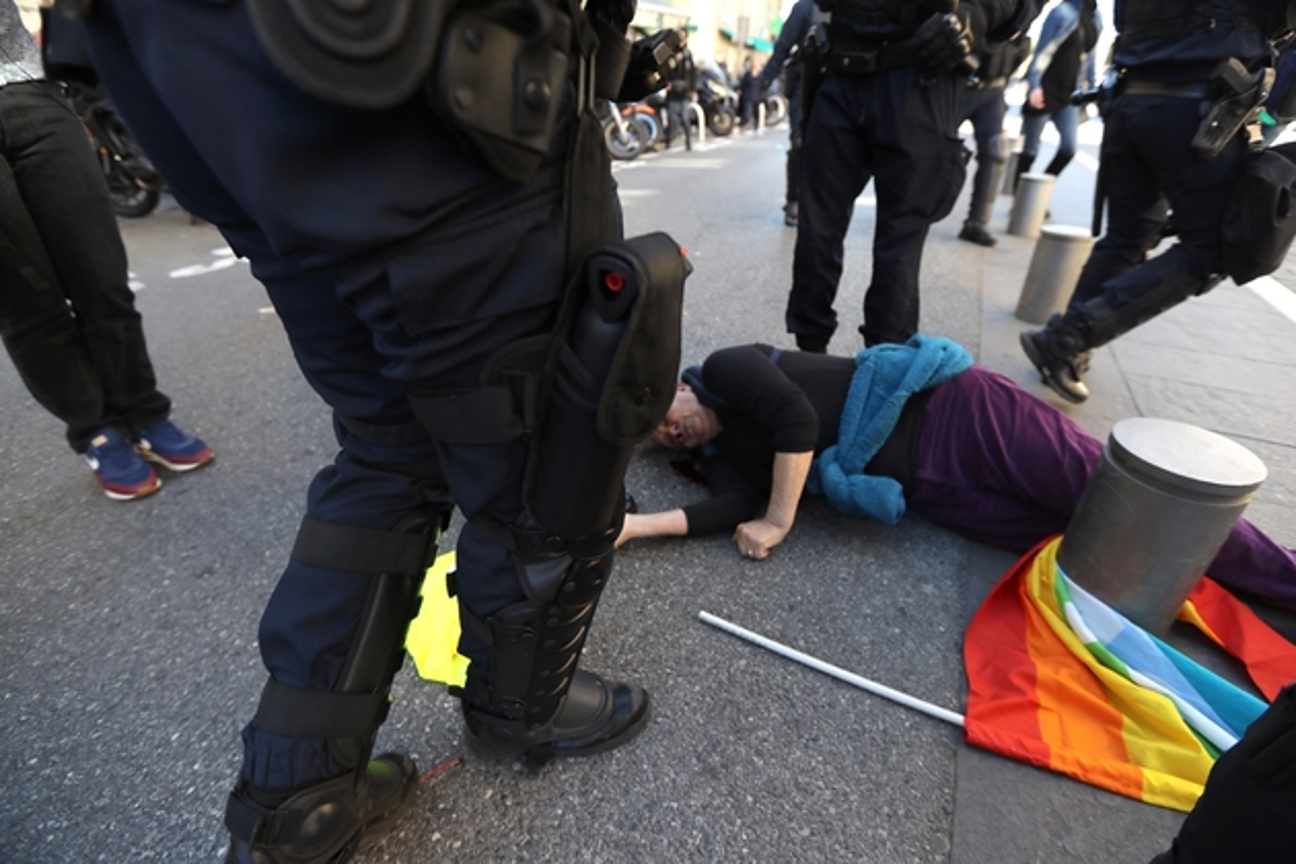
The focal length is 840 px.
Wider than 0.24 m? I mean the blue sneaker seen at (171, 447). Nope.
Determine whether the dark uniform trousers seen at (904, 188) is narrower than 1 m. Yep.
Does the white plastic pipe seen at (834, 671) measure less than 0.03 m from side to side? Yep.
How far apart, point to point, are the yellow plastic object seen at (437, 628) and the blue sneaker seen at (171, 447)? About 1.04 m.
What's the depth of the white plastic pipe seen at (834, 671) in this frame? Estimated at 1.61 m.
So which is further, the blue sneaker seen at (171, 447) or the yellow plastic object seen at (437, 628)? That would be the blue sneaker.
